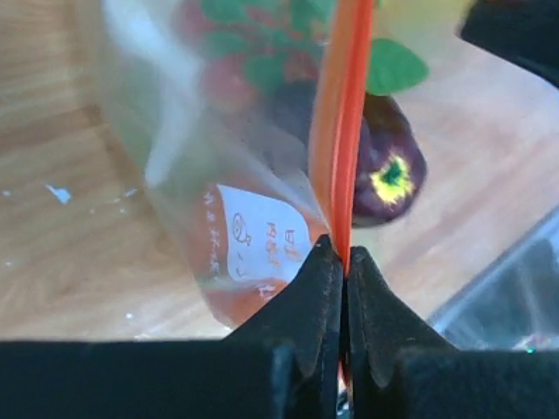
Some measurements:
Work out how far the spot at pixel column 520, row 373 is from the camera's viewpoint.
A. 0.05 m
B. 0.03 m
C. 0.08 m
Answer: B.
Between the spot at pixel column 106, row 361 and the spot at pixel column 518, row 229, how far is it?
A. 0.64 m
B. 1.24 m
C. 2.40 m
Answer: A.
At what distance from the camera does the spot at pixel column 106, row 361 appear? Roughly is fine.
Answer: 0.04 m.
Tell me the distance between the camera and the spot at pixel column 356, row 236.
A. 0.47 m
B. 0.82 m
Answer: A.
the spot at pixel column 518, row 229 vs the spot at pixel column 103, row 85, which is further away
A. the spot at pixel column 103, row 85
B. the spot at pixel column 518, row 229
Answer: B.
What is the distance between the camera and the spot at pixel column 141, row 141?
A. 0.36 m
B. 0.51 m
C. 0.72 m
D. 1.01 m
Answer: A.
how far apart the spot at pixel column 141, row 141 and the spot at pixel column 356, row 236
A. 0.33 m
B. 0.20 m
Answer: B.
